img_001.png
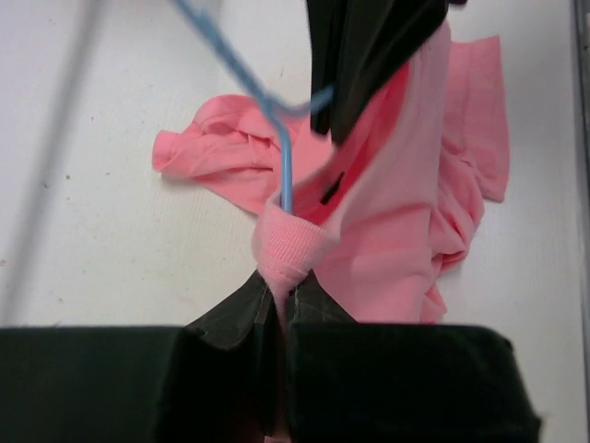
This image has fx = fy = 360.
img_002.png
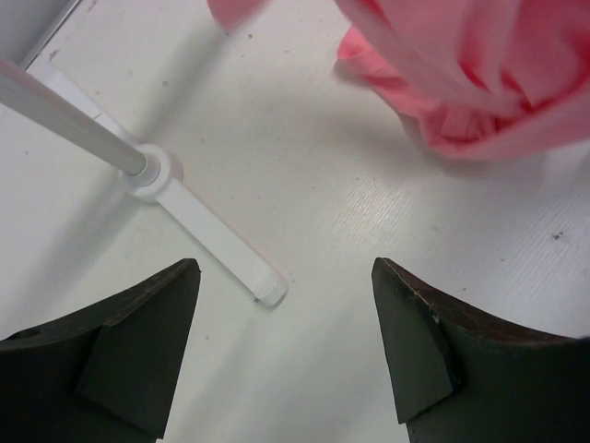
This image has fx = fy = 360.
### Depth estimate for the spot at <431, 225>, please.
34.0 centimeters

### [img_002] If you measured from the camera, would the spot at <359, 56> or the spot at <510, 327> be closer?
the spot at <510, 327>

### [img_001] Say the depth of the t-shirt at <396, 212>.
23.0 centimeters

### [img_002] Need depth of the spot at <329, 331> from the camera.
33.8 centimeters

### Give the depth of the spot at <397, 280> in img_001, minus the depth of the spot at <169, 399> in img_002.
12.6 centimeters

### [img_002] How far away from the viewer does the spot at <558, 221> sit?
32.7 centimeters

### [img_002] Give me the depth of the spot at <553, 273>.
32.1 centimeters

